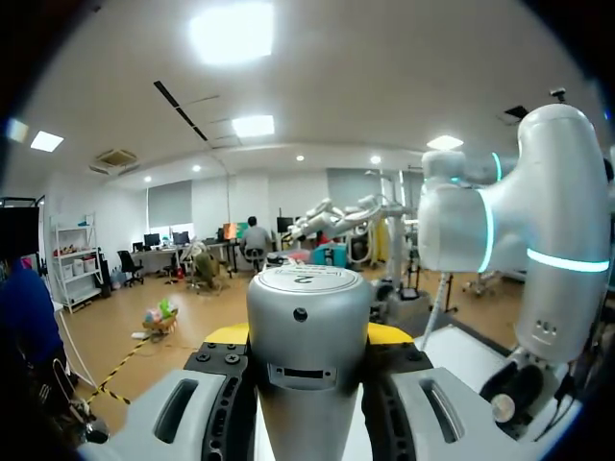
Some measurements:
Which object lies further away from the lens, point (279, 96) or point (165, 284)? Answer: point (165, 284)
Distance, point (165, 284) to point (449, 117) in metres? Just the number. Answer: 6.17
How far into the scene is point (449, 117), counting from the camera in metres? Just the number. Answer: 2.23
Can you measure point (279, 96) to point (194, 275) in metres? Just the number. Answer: 3.31
